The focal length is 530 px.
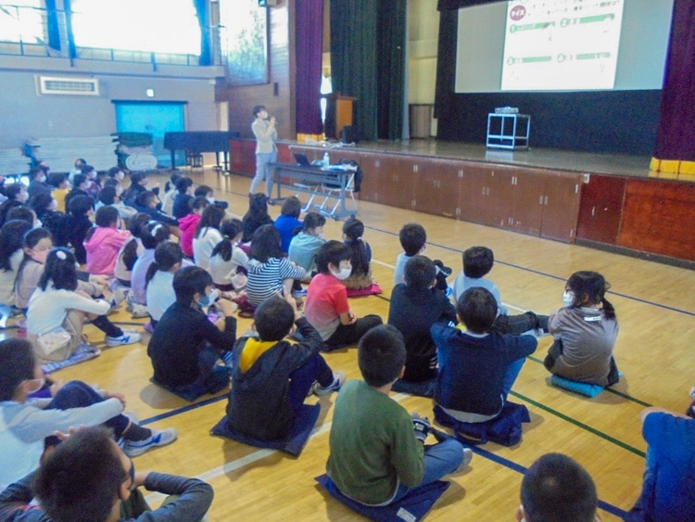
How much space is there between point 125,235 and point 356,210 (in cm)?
388

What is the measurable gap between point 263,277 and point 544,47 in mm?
7727

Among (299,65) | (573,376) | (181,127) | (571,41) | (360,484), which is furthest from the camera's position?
(181,127)

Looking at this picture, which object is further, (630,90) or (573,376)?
(630,90)

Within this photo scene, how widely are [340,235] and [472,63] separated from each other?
257 inches

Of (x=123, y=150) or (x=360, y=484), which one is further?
(x=123, y=150)

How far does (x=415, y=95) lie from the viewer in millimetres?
13688

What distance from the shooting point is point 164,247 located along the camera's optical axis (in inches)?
128

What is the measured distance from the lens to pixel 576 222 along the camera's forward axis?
242 inches

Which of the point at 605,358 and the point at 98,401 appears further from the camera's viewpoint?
the point at 605,358

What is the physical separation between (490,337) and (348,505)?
0.92 meters

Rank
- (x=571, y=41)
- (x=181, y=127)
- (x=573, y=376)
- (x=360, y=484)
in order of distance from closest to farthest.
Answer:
(x=360, y=484)
(x=573, y=376)
(x=571, y=41)
(x=181, y=127)

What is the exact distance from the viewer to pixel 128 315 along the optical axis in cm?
402

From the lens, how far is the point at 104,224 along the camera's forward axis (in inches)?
170

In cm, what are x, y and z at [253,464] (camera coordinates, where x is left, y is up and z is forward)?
(40, -88, 230)

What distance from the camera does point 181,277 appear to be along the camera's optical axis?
2676mm

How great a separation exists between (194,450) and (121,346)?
4.43ft

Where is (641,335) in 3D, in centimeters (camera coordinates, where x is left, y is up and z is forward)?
(-205, -52, 373)

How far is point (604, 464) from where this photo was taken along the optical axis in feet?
7.76

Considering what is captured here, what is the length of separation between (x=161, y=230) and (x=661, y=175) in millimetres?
5074

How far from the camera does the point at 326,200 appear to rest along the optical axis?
27.1ft

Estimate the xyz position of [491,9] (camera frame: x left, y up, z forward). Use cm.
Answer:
(-276, 481, 1024)

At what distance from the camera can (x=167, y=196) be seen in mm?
6629
